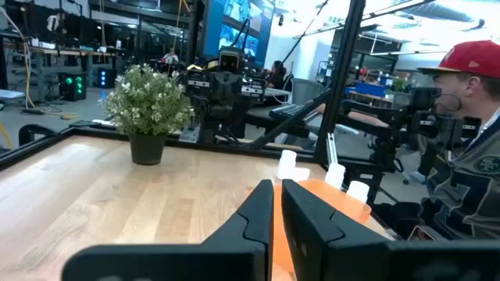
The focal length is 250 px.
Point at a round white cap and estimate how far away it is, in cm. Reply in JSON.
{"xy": [358, 190], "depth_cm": 45.5}
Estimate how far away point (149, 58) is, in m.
4.085
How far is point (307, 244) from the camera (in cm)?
7.2
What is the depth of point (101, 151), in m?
0.577
